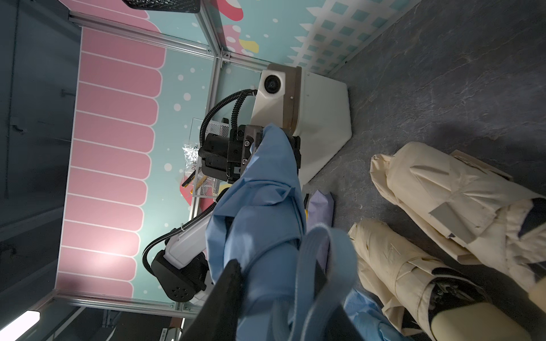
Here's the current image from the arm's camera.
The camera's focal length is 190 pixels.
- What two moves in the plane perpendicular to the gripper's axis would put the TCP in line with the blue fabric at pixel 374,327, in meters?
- 0.129 meters to the right and 0.182 meters down
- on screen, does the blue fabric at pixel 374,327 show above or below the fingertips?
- below
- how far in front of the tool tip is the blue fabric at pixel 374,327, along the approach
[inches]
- 2.5 inches
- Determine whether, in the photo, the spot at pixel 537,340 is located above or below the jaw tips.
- below
